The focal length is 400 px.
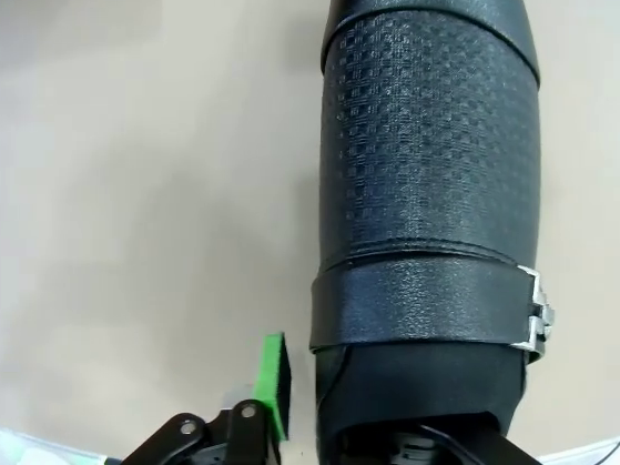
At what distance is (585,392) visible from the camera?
21.0 cm

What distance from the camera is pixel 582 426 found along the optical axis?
8.78 inches

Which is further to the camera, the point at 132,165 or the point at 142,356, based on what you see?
the point at 142,356

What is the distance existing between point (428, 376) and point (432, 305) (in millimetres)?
17

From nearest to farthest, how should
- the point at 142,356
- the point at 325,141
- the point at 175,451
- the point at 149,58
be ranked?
the point at 175,451 < the point at 325,141 < the point at 149,58 < the point at 142,356

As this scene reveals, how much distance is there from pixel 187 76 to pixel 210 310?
4.41 inches

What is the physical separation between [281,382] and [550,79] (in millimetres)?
166

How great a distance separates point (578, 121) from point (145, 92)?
0.20 metres

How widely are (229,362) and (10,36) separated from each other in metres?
0.21

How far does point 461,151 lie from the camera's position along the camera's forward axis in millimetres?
102

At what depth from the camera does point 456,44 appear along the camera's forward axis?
10.4cm

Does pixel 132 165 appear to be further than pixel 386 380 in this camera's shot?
Yes

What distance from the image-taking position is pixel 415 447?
0.287 feet

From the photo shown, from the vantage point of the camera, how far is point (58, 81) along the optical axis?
0.16 metres

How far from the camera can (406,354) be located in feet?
0.29

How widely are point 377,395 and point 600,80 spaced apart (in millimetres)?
174

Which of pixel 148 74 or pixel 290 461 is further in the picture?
pixel 290 461

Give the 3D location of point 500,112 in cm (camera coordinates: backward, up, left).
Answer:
(-10.6, 3.5, -5.6)

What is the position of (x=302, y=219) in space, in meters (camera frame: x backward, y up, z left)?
(-0.176, 0.006, 0.003)

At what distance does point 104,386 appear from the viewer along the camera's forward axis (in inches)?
8.66

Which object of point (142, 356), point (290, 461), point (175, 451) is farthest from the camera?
point (290, 461)

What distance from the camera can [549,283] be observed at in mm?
183

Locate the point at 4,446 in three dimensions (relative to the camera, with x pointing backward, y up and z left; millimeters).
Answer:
(-462, -355, 514)
